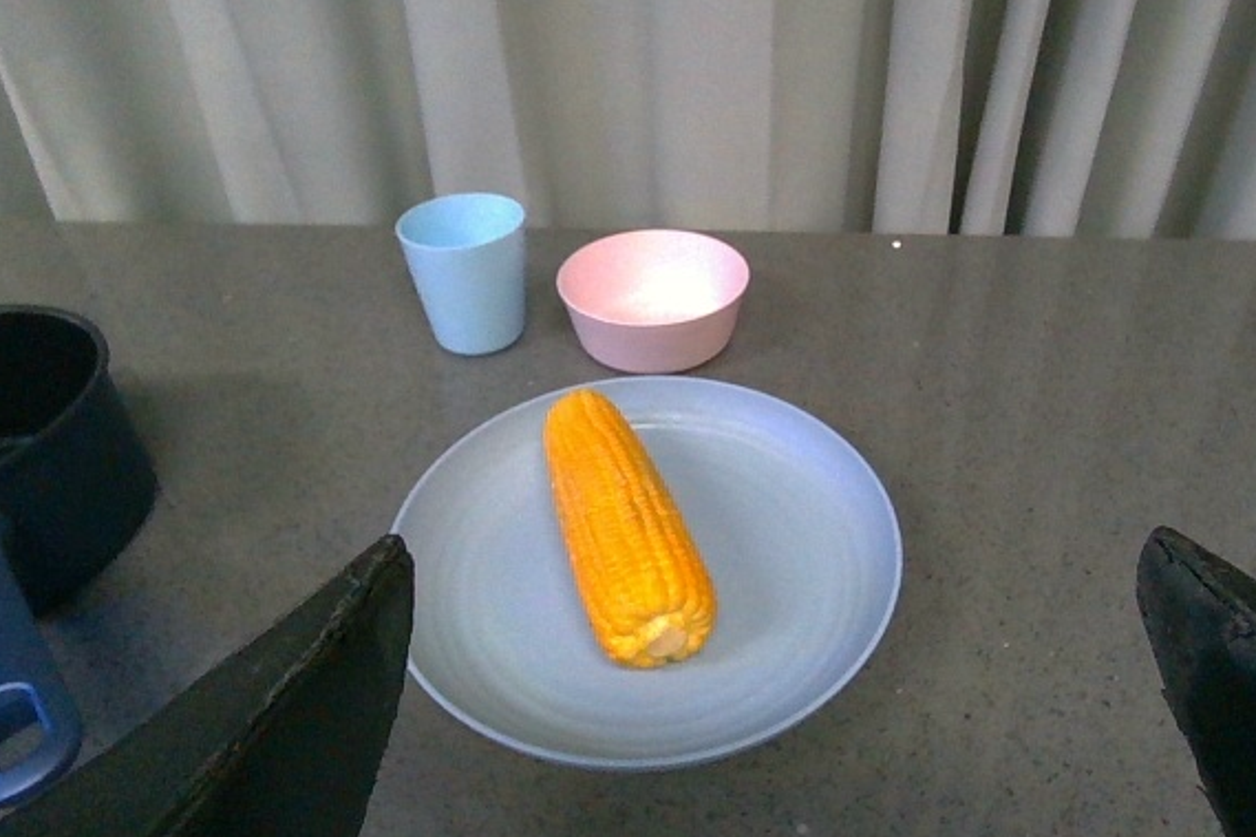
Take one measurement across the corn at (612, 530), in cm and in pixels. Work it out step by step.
Actual size: about 4.9 cm
Edges: (567, 547), (677, 507)
Size in the image = sqrt((677 - 567)^2 + (547 - 507)^2) = 117 px
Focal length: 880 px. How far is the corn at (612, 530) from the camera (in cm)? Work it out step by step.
Distance = focal length * actual size / size in the image = 880 * 4.9 / 117 = 36.9 cm
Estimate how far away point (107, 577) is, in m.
0.407
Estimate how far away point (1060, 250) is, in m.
0.683
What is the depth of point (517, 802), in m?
0.317
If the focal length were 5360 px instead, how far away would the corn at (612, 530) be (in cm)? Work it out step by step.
Distance = focal length * actual size / size in the image = 5360 * 4.9 / 117 = 224.5 cm
